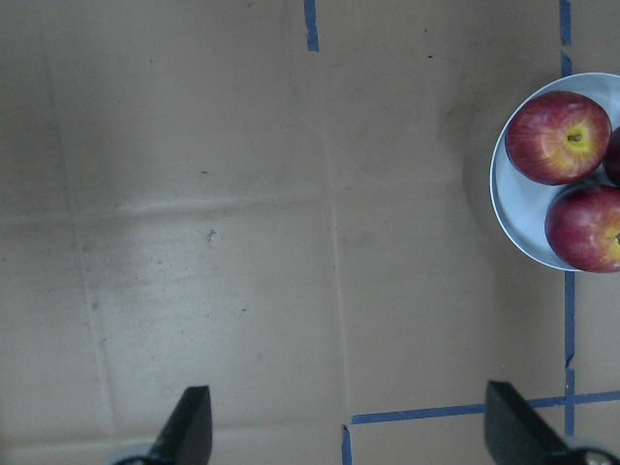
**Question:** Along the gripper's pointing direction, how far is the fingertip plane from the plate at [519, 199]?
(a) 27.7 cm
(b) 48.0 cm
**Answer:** a

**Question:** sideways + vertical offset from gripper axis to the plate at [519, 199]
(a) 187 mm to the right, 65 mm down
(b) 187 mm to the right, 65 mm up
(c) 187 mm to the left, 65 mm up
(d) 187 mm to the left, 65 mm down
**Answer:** b

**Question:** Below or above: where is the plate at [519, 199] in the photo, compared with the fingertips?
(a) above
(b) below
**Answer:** a

